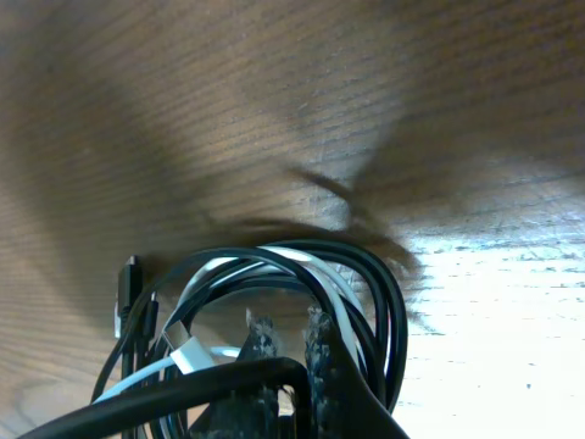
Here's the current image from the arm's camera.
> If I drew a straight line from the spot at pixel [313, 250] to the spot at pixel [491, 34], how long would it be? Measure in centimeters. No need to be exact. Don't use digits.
seven centimetres
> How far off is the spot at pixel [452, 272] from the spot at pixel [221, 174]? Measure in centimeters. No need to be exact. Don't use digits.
eight centimetres
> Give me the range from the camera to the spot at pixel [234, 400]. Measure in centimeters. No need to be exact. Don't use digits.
six centimetres
